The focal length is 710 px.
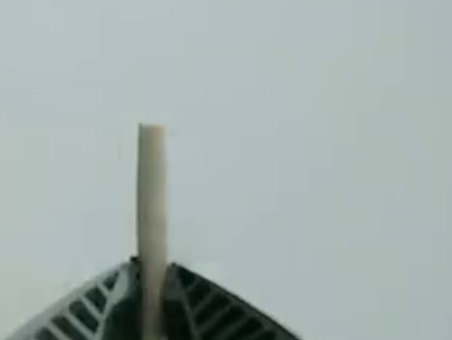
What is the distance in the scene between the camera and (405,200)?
47.5cm

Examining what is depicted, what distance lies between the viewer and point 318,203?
464mm

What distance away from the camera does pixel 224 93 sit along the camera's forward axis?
18.71 inches

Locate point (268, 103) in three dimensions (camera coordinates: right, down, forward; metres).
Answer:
(0.029, -0.045, 0.479)

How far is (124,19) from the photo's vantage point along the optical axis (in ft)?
1.572

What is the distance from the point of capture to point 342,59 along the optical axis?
1.633 ft

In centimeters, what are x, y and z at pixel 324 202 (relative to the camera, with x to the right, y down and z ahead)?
(6.4, 2.1, 46.6)

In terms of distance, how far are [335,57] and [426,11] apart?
82mm

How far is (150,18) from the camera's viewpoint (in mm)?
483

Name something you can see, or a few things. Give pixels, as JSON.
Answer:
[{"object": "chopstick", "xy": [153, 191]}]

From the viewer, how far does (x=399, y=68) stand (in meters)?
0.503

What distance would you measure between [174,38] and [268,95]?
7.5 cm

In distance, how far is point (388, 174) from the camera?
47.9 cm

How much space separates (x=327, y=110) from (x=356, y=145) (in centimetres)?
3.1
